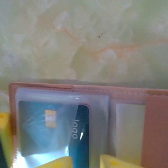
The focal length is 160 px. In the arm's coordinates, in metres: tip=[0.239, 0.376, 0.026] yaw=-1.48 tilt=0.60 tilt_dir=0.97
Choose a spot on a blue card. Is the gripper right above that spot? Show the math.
Blue card: at (38, 130)
Spot straight below the gripper: (86, 163)
Gap right in the image ≈ -0.034 m
Gap up in the image ≈ 0.016 m
Image right, in the arm's axes = (cos(yaw), sin(yaw)) = (cos(-1.48), sin(-1.48)) = (0.091, -0.996)
Image up, in the arm's axes = (-sin(yaw), cos(yaw)) = (0.996, 0.091)
Move = gap right · image right + gap up · image up = -0.034 · (0.091, -0.996) + 0.016 · (0.996, 0.091) = (0.013, 0.035) m
New position = tip + move = (0.239, 0.376) + (0.013, 0.035) = (0.252, 0.411) m
Distance to move = √(0.013² + 0.035²) = 0.037 m
Lined up (within 0.02 m)? 0.037 ≥ 0.02, so no
